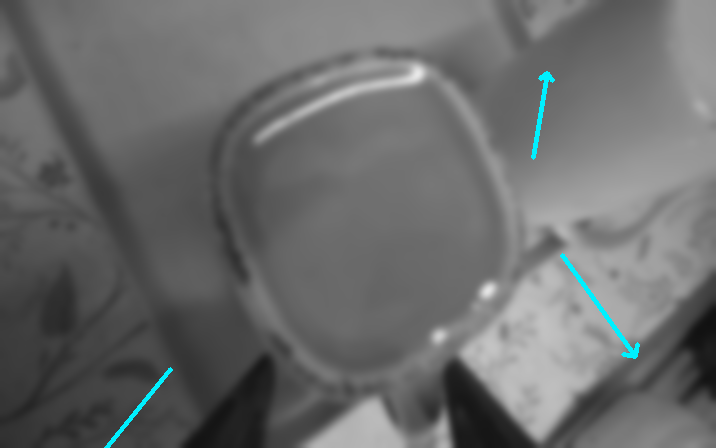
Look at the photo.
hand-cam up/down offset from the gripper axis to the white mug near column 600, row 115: 8.1 centimetres up.
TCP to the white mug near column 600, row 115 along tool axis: 2.1 centimetres.
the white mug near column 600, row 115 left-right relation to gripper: Right.
